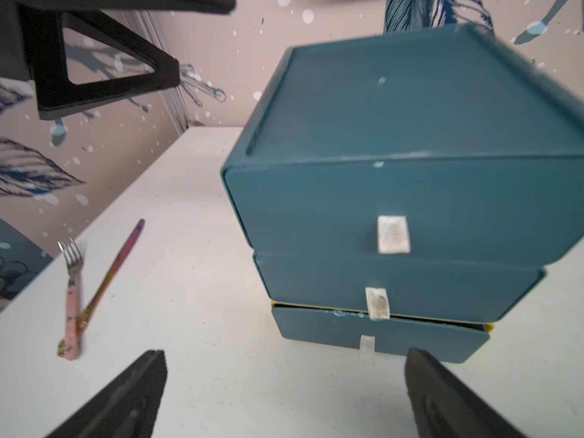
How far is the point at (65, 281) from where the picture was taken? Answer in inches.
Roughly 15.6 in from the viewpoint.

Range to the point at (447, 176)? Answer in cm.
Around 12.0 cm.

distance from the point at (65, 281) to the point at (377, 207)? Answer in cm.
Approximately 50.0 cm.

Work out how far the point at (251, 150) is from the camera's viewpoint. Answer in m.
The depth is 0.141 m.

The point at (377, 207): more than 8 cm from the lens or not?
yes

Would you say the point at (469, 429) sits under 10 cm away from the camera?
yes

